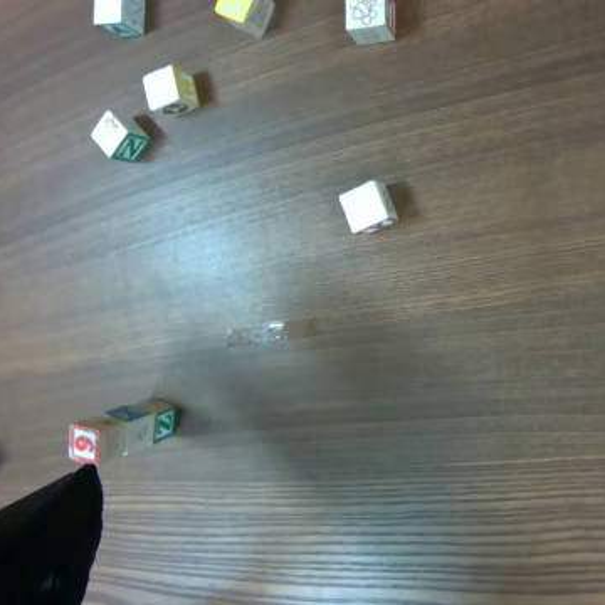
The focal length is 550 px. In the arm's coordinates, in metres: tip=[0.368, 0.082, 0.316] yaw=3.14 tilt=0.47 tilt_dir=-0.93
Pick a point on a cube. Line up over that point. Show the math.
Cube: pixel (367, 200)
Where the gripper would land: (494, 325)
Error right in the image ~ -0.092 m
Error up in the image ~ 0.092 m
Image right, in the arm's axes = (cos(yaw), sin(yaw)) = (cos(3.14), sin(3.14)) = (-1.000, 0.002)
Image up, in the arm's axes = (-sin(yaw), cos(yaw)) = (-0.002, -1.000)
Move = error right * image right + error up * image up = -0.092 * (-1.000, 0.002) + 0.092 * (-0.002, -1.000) = (0.092, -0.092) m
New position = tip + move = (0.368, 0.082) + (0.092, -0.092) = (0.460, -0.010) m
Distance to move = sqrt(0.092**2 + (-0.092)**2) = 0.130 m
Lined up already (within 0.02 m)? 0.130 >= 0.02, so no
